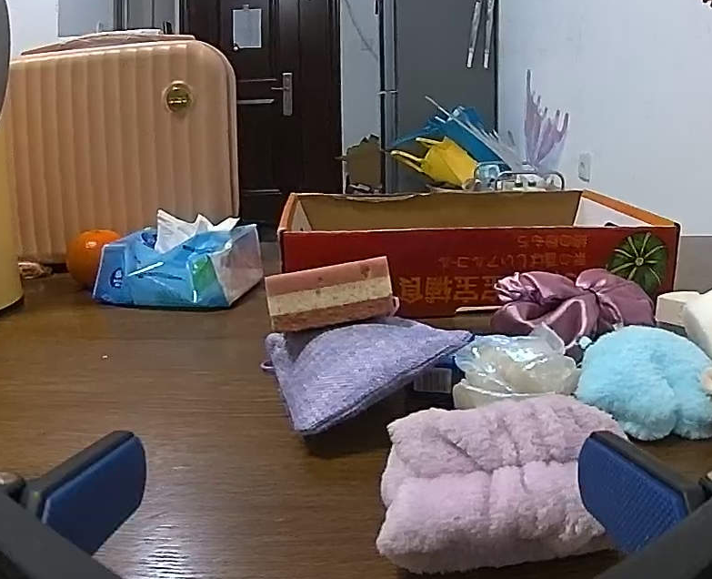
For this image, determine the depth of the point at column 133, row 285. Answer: Roughly 55.8 cm
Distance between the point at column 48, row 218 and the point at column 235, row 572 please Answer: Roughly 54.9 cm
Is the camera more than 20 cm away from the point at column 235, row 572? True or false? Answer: True
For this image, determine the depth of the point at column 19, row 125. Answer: Roughly 64.3 cm
